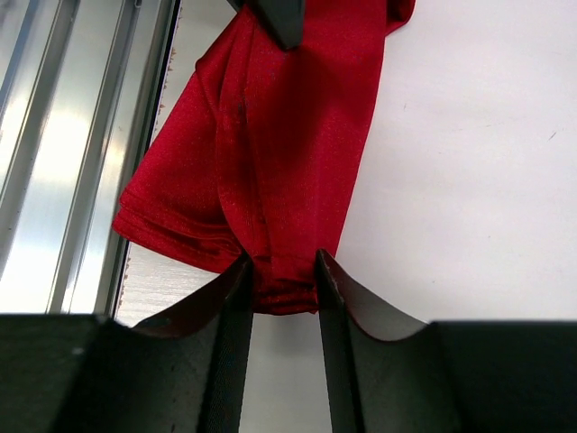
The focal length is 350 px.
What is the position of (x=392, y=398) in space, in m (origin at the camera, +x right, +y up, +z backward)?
(0.015, -0.026, -0.050)

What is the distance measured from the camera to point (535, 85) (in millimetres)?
212

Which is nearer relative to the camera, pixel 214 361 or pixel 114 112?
pixel 214 361

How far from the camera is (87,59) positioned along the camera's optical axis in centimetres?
17.6

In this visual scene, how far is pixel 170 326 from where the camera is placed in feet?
0.24

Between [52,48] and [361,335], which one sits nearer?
[361,335]

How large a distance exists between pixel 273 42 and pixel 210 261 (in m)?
0.10

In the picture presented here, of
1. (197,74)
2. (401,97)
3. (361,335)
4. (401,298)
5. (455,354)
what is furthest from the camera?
(401,97)

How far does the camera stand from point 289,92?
0.15 m

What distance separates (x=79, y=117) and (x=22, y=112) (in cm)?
2.5

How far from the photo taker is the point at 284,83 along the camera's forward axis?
150 millimetres

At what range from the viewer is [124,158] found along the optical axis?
0.17m

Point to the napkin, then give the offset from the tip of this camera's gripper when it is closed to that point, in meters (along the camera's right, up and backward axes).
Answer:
(270, 152), offset (-0.005, 0.042, 0.013)

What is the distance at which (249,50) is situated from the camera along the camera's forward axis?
0.14 metres

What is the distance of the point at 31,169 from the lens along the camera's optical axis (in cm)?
16.0

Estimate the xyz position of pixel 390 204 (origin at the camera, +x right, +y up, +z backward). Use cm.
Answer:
(5.2, 0.6, -18.1)

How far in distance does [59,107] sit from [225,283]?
0.13 m

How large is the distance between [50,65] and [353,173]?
0.519 ft
